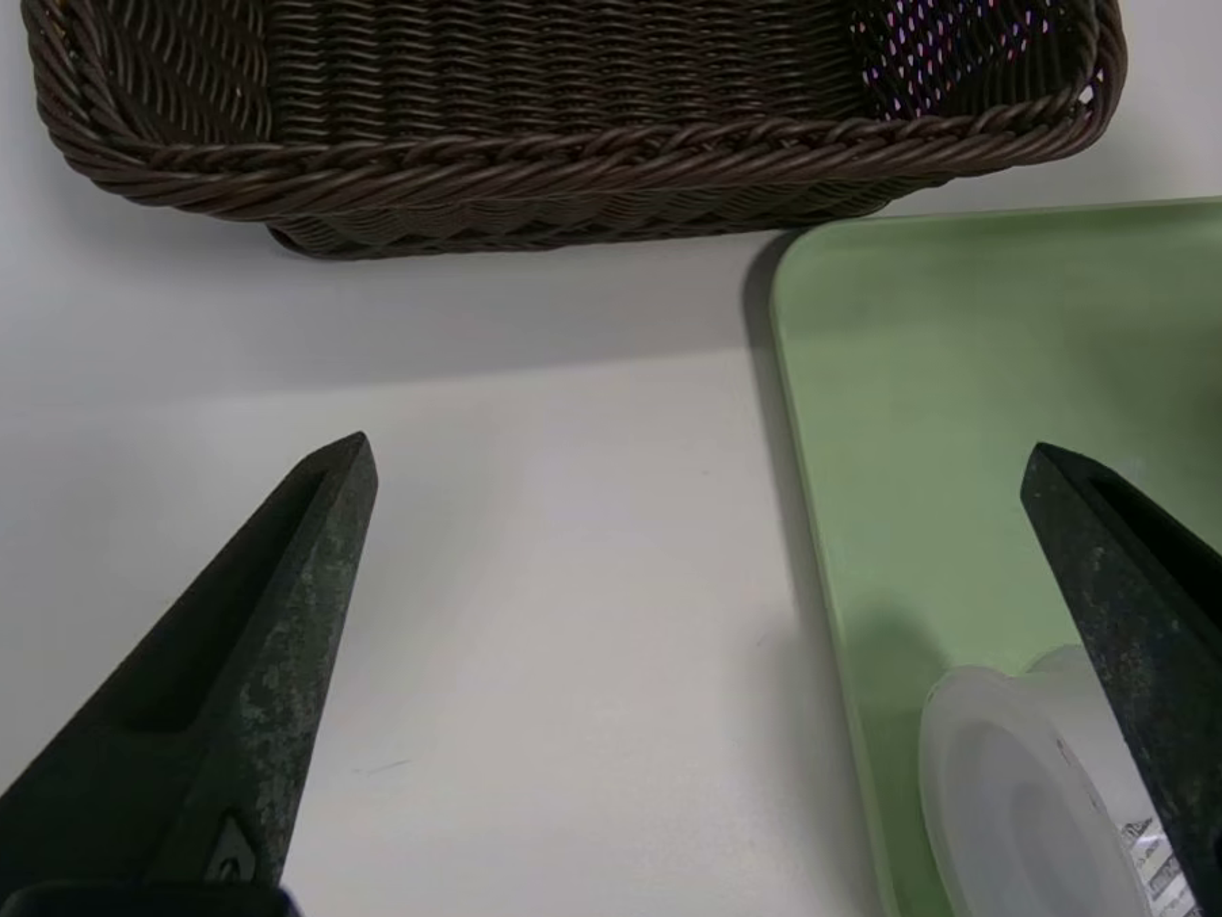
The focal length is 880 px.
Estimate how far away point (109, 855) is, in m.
0.06
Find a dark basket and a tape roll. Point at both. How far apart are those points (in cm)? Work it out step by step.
Dark basket: at (576, 151), depth: about 23.0 cm
Tape roll: at (1023, 813), depth: about 24.1 cm
Offset across the image: about 21.8 cm
Depth offset = 24.1 - 23.0 = 1.1 cm
Distance = sqrt(offset across the image^2 + depth offset^2) = sqrt(21.8^2 + 1.1^2) = 21.8 cm
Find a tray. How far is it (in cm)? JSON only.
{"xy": [982, 340], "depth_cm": 33.4}
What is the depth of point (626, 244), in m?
0.33
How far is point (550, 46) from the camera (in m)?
0.34
